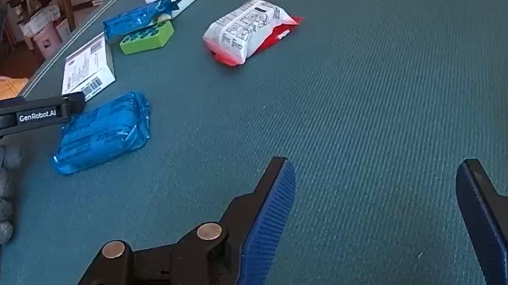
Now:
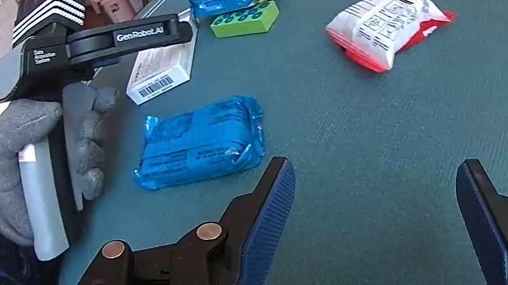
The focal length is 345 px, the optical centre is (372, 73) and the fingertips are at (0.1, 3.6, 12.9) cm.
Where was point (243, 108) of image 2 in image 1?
[134, 101]
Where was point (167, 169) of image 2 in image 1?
[76, 152]
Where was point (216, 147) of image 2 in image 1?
[111, 130]
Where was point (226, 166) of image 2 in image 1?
[118, 144]
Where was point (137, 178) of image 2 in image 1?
[56, 164]
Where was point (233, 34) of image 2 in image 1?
[137, 51]
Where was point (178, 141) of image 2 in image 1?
[86, 129]
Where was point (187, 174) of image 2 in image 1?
[91, 155]
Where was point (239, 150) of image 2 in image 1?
[127, 131]
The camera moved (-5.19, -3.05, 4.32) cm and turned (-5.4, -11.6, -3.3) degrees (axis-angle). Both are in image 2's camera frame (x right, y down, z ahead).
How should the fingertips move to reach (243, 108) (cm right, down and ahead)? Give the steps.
In image 1: (134, 101)
Lens distortion: noticeable, but triangulation still works here
Corrected for the turn = (134, 101) rotated by (5.4, 11.6, 3.3) degrees = (226, 57)
Disparity in y = 57 - 108 = -51 px
Pixels from centre = 57 - 73 = -16 px
Depth = (focal length × move down - pixels from centre × move ahead) / disparity = (345 × (-3.05) - (-16) × 4.32) / (-51) = (-1052.25 - (-69.12)) / (-51) = -983.13 / (-51) = 19.3 cm
Right of the camera ≈ -7.6 cm
Down from the camera ≈ 2.0 cm
From the fingertips = (right, down, depth) - fingertips = (-7.6, 2.0, 19.3) - (0.1, 3.6, 12.9) = (-7.7, -1.6, 6.4) cm
Would closing now pinch that exact spot? no
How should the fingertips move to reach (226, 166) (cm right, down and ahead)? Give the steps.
In image 1: (118, 144)
Lens distortion: too large to triangulate
Depth by eye ≈ 17.3 cm
Right of the camera ≈ -8.0 cm
Down from the camera ≈ 5.1 cm
From the fingertips = (right, down, depth) - fingertips = (-8.0, 5.1, 17.3) - (0.1, 3.6, 12.9) = (-8.1, 1.5, 4.4) cm
Would closing now pinch that exact spot? no
